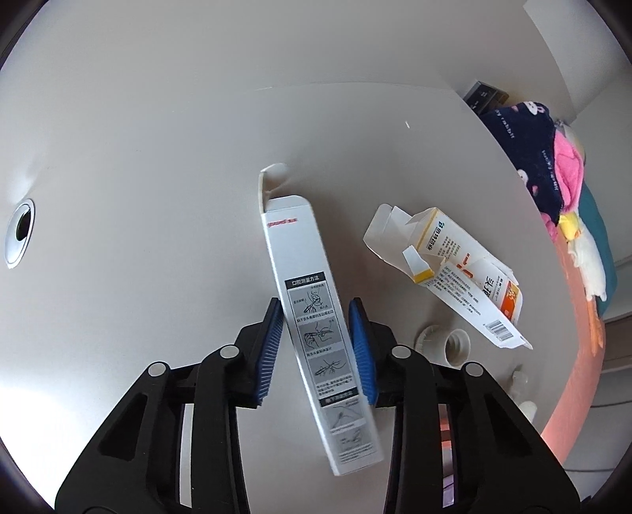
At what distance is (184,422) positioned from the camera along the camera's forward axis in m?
0.096

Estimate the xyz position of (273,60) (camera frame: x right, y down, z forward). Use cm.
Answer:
(-3.7, -16.0, 15.7)

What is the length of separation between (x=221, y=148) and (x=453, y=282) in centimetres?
16.9

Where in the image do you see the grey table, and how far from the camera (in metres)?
(158, 158), 0.138 metres

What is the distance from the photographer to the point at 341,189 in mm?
164

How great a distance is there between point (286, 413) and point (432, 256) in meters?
0.114

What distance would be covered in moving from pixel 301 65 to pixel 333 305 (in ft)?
0.668

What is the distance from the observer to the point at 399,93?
232 mm

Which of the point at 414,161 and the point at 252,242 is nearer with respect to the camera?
the point at 252,242

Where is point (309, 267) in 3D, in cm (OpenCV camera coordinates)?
(-0.4, 0.8, 11.4)

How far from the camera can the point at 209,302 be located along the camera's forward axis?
0.398 feet

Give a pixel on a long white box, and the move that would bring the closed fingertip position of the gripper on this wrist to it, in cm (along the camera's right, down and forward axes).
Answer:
[300,253], offset (-0.8, -3.4, -1.5)

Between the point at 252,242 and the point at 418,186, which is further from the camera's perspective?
the point at 418,186

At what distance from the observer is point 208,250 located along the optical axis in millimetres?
129

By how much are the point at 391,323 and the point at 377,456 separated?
0.081 meters

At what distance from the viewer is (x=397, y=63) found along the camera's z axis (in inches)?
8.15

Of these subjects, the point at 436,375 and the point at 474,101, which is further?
the point at 474,101

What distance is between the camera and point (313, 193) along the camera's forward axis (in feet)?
0.517

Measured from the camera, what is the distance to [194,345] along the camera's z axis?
0.112 meters
